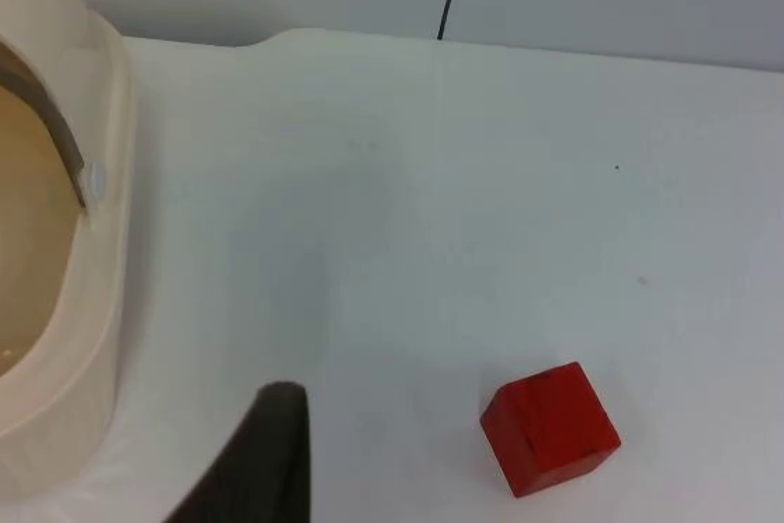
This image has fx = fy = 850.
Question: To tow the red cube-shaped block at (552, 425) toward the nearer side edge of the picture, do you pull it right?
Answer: Yes

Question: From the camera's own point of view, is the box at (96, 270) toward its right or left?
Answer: Left

